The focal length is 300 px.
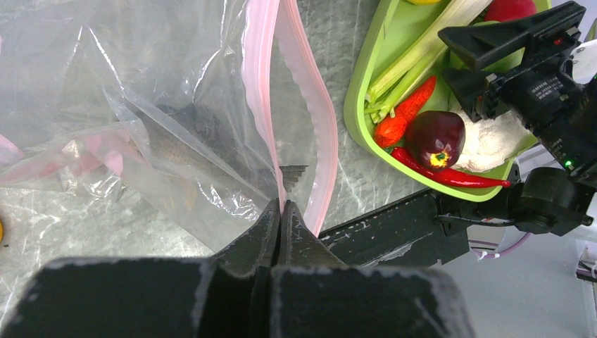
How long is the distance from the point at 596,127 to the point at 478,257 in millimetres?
326

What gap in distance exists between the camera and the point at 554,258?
61.1 centimetres

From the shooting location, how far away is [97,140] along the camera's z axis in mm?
311

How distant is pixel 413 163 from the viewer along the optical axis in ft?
1.33

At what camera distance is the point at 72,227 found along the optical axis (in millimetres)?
306

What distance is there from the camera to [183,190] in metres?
0.34

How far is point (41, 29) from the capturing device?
0.29m

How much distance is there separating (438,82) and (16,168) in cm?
53.3

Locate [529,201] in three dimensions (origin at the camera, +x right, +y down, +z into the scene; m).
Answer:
(0.311, 0.041, 0.403)

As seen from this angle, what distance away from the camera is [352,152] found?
429 mm

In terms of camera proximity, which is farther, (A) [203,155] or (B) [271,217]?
(A) [203,155]

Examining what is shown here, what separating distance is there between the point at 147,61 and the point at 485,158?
0.44 metres

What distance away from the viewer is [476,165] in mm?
414

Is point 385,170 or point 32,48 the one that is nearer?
point 32,48

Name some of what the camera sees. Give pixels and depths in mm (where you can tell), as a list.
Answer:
- grey fish (184, 139): 327 mm
- pink zipper (262, 84)

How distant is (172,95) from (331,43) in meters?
0.22

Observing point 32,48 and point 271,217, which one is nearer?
point 271,217

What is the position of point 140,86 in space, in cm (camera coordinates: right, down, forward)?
(-17.0, -9.1, 32.7)
